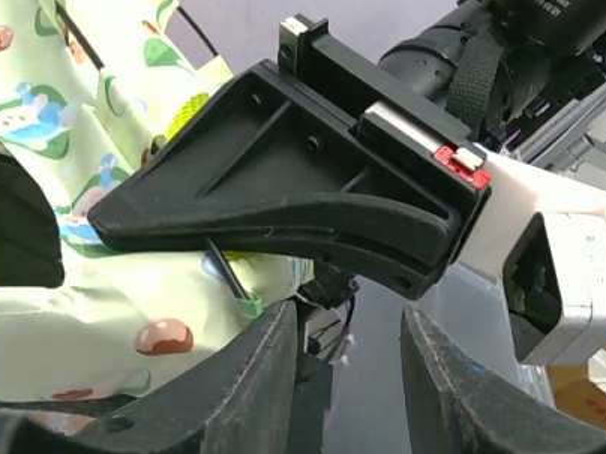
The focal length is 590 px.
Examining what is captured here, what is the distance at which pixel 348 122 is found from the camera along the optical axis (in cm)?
21.3

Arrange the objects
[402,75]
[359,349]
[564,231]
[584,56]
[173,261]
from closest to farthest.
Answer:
[564,231] → [173,261] → [402,75] → [584,56] → [359,349]

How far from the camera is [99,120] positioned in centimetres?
25.0

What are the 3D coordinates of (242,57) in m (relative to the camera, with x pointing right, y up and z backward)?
(-0.081, 0.231, -0.820)

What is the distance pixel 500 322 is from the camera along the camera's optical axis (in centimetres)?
103.0

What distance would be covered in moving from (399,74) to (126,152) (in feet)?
0.37

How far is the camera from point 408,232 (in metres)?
0.20

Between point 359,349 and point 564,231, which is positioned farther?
point 359,349

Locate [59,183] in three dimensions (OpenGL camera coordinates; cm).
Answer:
(-9.7, 1.7, -24.3)

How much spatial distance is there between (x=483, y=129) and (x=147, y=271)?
14.1cm

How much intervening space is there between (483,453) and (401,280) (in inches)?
6.80

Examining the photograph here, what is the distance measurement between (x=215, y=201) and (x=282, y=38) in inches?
2.54

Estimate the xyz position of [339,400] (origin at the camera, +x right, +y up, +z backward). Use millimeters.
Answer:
(45, -210, -703)

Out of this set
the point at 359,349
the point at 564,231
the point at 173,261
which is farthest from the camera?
the point at 359,349

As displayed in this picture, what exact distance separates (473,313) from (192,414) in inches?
38.41

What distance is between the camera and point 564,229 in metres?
0.19

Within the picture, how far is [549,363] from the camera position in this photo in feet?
0.66

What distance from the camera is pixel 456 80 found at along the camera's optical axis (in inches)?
8.97

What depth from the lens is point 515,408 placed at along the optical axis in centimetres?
7.8

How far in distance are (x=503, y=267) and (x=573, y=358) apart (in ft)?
0.14

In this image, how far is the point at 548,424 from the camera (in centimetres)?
7.0

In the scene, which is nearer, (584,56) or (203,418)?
(203,418)

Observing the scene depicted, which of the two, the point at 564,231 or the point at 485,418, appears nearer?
the point at 485,418
